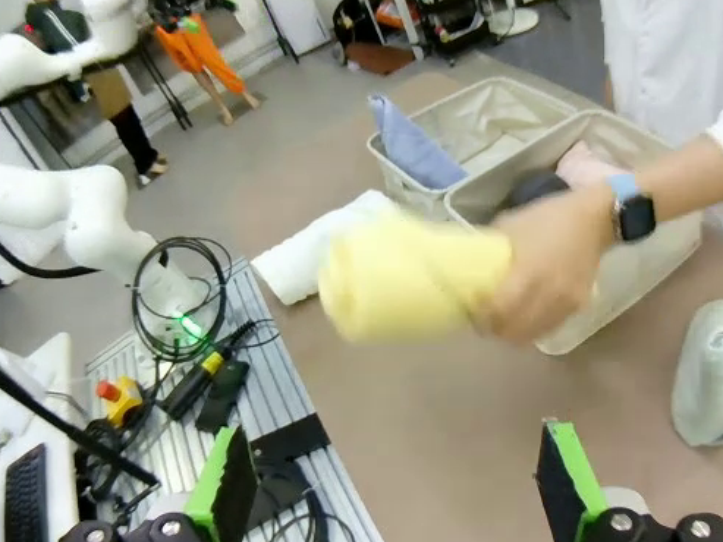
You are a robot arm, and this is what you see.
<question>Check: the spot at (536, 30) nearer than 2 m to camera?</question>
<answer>no</answer>
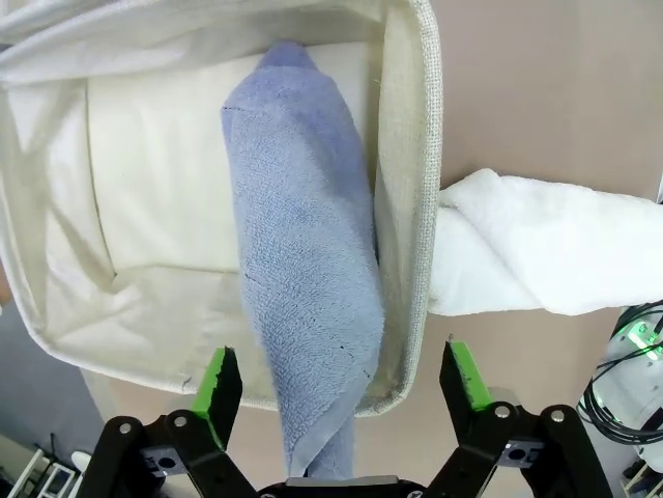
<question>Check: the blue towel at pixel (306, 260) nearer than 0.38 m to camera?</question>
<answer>yes</answer>
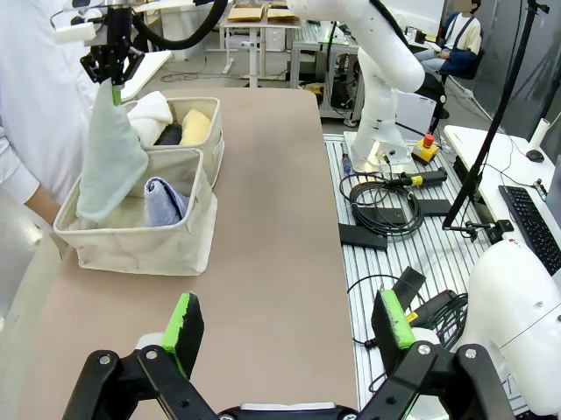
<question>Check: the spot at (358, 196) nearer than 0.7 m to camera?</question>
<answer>no</answer>
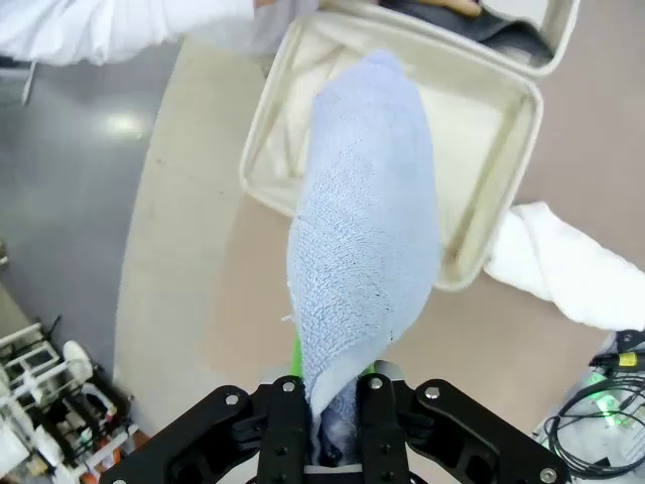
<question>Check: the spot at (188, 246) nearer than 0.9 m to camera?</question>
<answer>no</answer>
